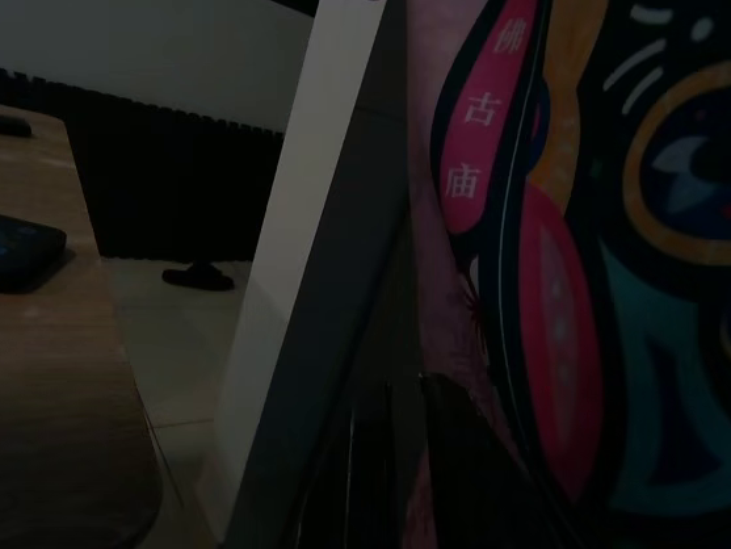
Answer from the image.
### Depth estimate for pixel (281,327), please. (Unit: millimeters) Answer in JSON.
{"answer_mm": 725}

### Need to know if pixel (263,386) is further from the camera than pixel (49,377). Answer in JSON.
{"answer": true}

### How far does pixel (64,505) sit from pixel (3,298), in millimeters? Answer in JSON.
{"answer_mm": 151}

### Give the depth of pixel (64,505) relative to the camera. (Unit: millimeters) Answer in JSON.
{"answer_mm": 184}

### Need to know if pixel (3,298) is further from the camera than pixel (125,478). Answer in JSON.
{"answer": true}

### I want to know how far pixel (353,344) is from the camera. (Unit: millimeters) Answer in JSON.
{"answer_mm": 785}

